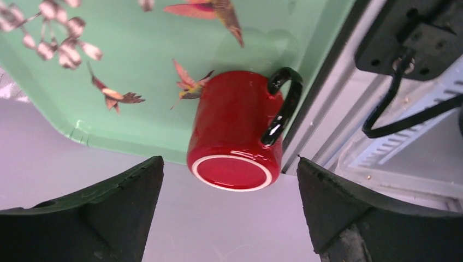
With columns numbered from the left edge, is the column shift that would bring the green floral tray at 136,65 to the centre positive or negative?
Positive
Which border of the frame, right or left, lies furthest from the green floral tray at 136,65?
Right
